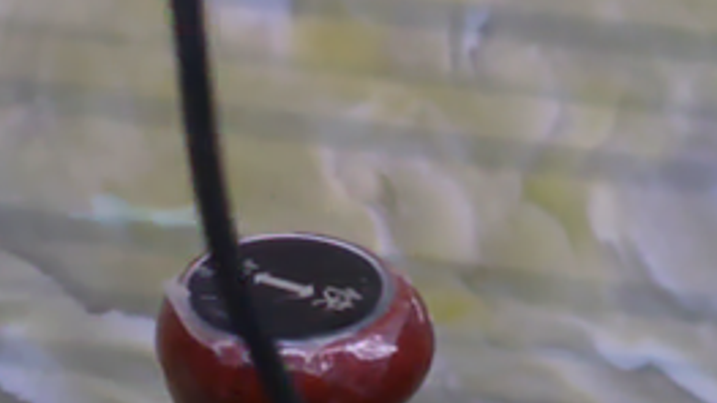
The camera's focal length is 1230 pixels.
viewer distance to the point at (702, 123) (mm): 391
the point at (156, 129) / the point at (702, 123) distance (mm): 169
camera-to-point at (443, 388) distance (mm): 386
